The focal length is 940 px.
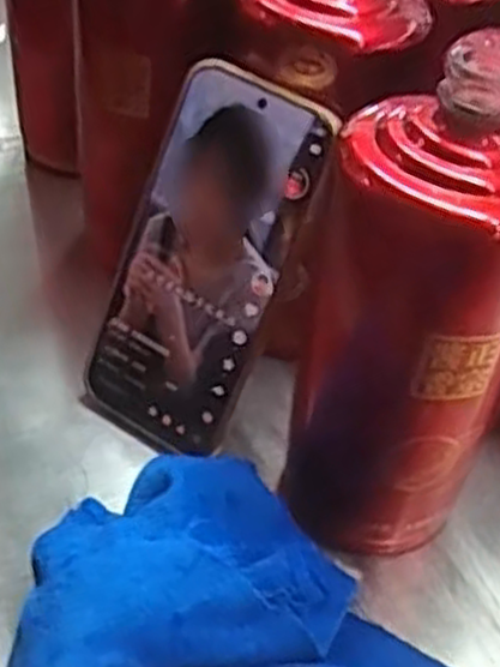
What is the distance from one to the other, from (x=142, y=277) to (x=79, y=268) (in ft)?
0.355

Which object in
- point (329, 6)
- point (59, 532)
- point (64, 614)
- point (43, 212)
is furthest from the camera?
point (43, 212)

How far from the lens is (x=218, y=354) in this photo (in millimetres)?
398

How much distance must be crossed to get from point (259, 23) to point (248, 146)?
5.0 cm

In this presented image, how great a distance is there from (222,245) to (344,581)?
5.70 inches

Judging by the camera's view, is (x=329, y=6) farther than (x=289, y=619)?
Yes

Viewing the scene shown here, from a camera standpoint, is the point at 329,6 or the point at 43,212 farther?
the point at 43,212

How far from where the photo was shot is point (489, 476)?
419 millimetres

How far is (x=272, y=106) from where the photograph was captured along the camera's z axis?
0.372 m

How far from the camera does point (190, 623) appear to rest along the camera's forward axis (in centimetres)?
30.3

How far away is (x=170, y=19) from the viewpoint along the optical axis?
41.5 cm

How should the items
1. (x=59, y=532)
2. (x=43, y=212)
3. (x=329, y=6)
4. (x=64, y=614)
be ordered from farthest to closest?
1. (x=43, y=212)
2. (x=329, y=6)
3. (x=59, y=532)
4. (x=64, y=614)

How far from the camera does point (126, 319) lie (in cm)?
42.1

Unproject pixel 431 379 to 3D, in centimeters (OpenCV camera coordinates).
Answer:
(6.1, 1.6, 31.3)

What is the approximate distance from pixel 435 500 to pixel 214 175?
0.158 metres

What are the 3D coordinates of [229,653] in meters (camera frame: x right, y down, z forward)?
(-0.007, 0.106, 0.306)

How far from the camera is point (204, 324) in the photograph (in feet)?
1.316

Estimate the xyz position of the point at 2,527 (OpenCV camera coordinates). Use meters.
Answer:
(-0.099, 0.078, 0.383)

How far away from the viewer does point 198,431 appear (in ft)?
1.341

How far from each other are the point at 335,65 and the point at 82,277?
0.192 m

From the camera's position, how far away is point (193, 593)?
308mm

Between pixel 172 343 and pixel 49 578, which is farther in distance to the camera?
pixel 172 343

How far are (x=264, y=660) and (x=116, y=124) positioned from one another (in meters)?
0.273
